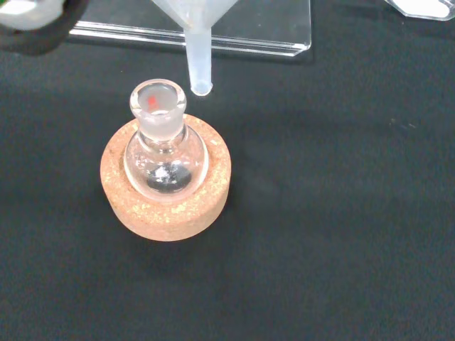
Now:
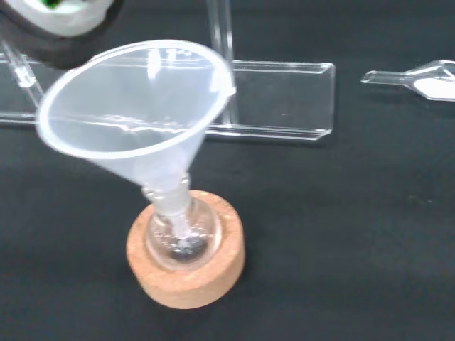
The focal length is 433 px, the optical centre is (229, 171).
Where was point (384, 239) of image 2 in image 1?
[368, 163]
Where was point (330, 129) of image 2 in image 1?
[309, 44]
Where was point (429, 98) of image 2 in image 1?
[405, 14]
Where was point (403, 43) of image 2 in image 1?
out of view
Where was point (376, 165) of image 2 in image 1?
[357, 86]
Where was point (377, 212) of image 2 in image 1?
[360, 135]
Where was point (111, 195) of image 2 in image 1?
[66, 115]
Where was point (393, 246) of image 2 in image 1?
[377, 170]
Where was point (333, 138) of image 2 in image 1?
[311, 54]
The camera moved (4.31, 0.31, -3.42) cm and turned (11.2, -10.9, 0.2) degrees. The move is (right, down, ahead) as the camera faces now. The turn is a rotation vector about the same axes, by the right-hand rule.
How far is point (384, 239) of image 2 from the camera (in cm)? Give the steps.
Same point in image 1: (368, 163)
Lens distortion: small
Corrected for the turn = (368, 163) rotated by (-11.2, 10.9, -0.2) degrees = (470, 251)
Parallax in x = 470 - 384 = 86 px
Pixels from centre = 470 - 229 = 241 px
Depth = (focal length × move right - pixels from centre × move ahead) / parallax = (433 × 4.31 - 241 × (-3.42)) / 86 = (1866.23 - (-824.22)) / 86 = 2690.45 / 86 = 31.3 cm
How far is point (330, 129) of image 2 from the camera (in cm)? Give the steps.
Same point in image 1: (309, 44)
Lens distortion: small
Corrected for the turn = (309, 44) rotated by (-11.2, 10.9, -0.2) degrees = (393, 127)
Parallax in x = 393 - 330 = 63 px
Pixels from centre = 393 - 229 = 164 px
Depth = (focal length × move right - pixels from centre × move ahead) / parallax = (433 × 4.31 - 164 × (-3.42)) / 63 = (1866.23 - (-560.88)) / 63 = 2427.11 / 63 = 38.5 cm
